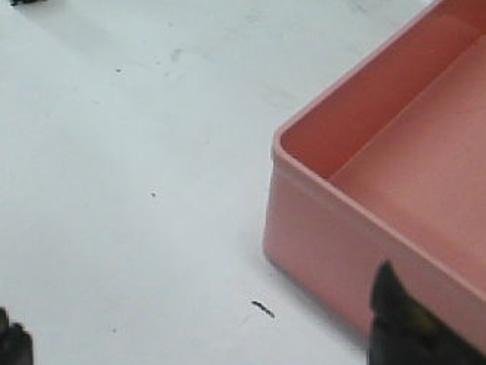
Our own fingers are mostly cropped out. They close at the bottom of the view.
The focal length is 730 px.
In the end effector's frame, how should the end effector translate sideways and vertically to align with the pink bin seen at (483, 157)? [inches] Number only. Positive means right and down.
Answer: (8.0, 4.2)
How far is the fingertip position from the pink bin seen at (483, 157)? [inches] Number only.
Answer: 17.4
